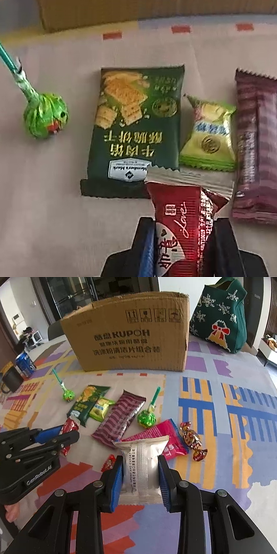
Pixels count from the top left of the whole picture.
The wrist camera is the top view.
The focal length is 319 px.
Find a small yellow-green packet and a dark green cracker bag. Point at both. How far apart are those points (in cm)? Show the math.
Small yellow-green packet: pixel (209, 134), depth ≈ 16.5 cm
Dark green cracker bag: pixel (136, 126), depth ≈ 16.7 cm
Offset in the image plane ≈ 3.8 cm
Depth offset = 16.7 − 16.5 = 0.2 cm
Total distance = √(offset in the image plane² + depth offset²) = √(3.8² + 0.2²) = 3.8 cm
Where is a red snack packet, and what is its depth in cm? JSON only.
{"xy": [185, 251], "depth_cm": 11.1}
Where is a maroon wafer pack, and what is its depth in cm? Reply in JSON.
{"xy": [273, 152], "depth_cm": 16.8}
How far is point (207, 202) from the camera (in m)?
0.120
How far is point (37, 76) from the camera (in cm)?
19.4
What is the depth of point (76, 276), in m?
0.136
